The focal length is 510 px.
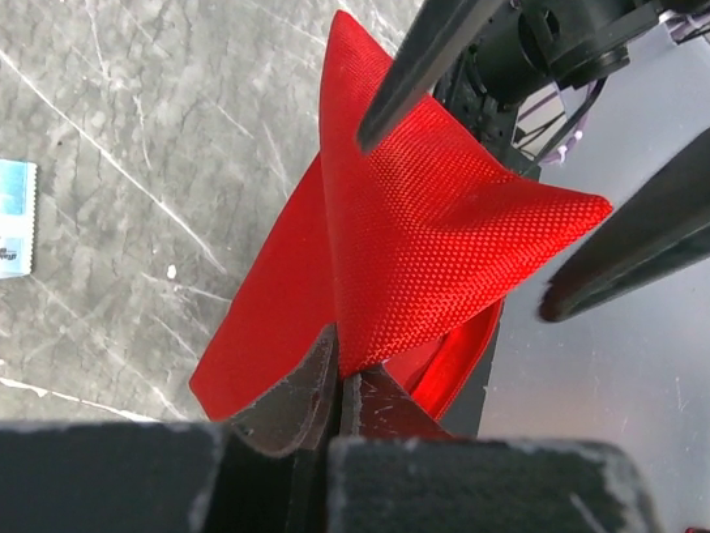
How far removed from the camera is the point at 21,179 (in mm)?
276

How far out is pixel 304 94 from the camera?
37.1cm

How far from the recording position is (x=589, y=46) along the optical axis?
338 mm

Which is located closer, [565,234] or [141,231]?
[565,234]

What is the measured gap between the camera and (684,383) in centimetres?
53.2

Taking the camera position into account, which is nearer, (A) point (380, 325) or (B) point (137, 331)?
(A) point (380, 325)

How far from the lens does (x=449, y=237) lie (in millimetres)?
112

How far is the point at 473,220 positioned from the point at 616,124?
519 mm

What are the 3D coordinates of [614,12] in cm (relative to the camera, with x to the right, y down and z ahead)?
(16.8, -16.5, 32.7)

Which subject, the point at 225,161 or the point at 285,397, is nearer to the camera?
the point at 285,397

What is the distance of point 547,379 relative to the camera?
0.44 metres

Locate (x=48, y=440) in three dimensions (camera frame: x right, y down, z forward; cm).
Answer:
(-2.0, 1.2, 3.4)

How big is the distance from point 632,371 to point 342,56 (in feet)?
1.53

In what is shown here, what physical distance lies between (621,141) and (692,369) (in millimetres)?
260

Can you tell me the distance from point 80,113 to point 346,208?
242mm

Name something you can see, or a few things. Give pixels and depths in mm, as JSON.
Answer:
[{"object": "flat red fabric pouch", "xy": [424, 237], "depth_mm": 114}]

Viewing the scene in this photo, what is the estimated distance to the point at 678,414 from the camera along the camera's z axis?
519 millimetres

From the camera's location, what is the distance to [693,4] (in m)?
0.12
